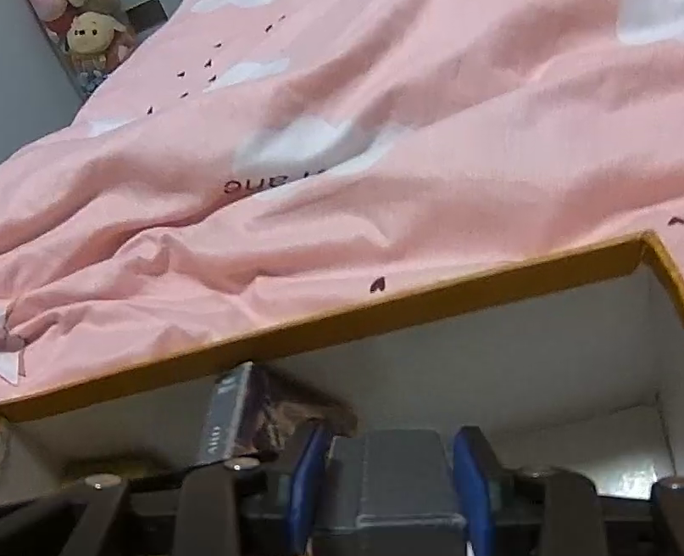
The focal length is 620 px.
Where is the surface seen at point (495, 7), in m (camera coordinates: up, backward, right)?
(0.214, -0.458, 0.117)

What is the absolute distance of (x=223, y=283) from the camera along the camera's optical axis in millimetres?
436

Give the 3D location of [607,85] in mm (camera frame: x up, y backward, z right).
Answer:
(133, -395, 180)

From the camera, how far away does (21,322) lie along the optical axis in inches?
16.96

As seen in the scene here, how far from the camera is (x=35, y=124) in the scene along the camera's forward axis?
1813 millimetres

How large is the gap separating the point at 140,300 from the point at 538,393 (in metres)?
0.292

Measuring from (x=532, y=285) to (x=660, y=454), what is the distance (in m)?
0.107

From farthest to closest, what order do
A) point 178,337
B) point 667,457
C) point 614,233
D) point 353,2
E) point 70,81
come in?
point 70,81 → point 353,2 → point 178,337 → point 614,233 → point 667,457

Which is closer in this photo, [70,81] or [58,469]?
[58,469]

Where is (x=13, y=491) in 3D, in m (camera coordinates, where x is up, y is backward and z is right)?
(-0.101, -0.265, -0.160)

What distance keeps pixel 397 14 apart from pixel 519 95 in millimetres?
143

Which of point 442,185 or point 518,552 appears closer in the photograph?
point 518,552

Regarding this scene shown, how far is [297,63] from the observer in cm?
49.6

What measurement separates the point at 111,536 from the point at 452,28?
0.466 metres

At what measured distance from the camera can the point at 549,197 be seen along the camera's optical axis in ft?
1.166

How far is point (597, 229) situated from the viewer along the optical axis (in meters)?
0.345

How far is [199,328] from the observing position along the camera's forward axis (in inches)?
14.73

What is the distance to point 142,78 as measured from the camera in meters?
0.773

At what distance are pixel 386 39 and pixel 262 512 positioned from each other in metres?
0.450

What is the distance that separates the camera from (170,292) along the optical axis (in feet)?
1.446

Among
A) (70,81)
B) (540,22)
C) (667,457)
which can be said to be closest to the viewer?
(667,457)

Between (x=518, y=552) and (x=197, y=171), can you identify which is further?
(x=197, y=171)
